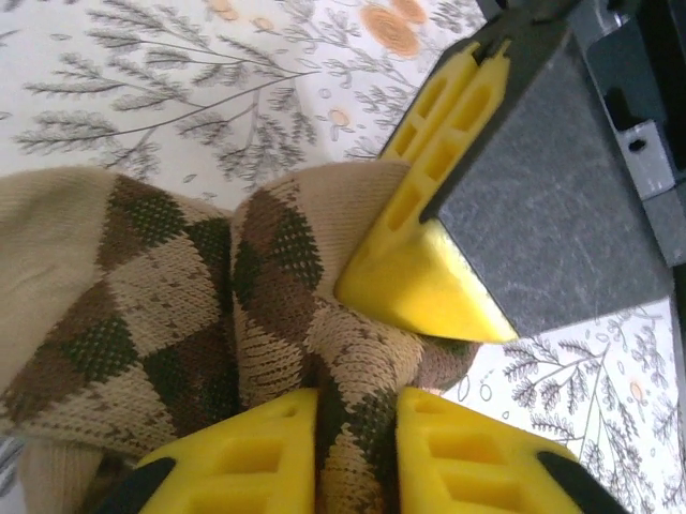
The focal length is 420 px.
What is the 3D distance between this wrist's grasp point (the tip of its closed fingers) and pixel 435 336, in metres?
0.025

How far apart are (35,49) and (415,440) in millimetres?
152

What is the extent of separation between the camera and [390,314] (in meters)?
0.088

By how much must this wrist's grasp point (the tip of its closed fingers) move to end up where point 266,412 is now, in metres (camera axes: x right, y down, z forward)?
(-0.017, -0.005, -0.014)

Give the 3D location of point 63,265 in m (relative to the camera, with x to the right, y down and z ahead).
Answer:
(-0.063, 0.002, 0.092)

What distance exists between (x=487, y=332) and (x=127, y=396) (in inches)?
2.93

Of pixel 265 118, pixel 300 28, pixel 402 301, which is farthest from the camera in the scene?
pixel 300 28

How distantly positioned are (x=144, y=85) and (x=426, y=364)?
0.128m

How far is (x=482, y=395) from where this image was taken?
0.517ft

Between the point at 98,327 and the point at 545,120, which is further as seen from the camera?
the point at 98,327

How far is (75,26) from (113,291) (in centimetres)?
10.1

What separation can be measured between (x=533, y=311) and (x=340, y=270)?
0.133 feet

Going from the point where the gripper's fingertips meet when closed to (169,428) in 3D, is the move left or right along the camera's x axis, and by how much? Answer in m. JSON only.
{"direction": "left", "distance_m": 0.038}

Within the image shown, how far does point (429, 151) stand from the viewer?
3.42 inches

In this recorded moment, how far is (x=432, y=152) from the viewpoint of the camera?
85 mm

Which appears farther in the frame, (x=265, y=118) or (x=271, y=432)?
(x=265, y=118)

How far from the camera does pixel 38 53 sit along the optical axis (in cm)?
12.5

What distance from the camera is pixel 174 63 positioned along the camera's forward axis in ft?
0.492

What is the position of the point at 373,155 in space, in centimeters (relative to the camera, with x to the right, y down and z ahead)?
(1.2, -4.5, 18.5)

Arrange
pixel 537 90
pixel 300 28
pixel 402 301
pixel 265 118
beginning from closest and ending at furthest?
pixel 537 90 → pixel 402 301 → pixel 265 118 → pixel 300 28

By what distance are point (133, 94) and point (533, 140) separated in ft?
0.413

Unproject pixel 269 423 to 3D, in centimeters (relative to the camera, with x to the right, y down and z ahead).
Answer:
(-1.4, 3.0, 7.5)

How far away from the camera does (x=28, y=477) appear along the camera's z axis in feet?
0.264

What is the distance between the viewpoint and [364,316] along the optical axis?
0.090m

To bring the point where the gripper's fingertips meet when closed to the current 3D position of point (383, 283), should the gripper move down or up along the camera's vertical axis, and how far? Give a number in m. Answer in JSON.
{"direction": "up", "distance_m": 0.029}

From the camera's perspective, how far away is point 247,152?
5.90 inches

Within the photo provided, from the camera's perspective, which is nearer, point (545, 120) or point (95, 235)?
point (545, 120)
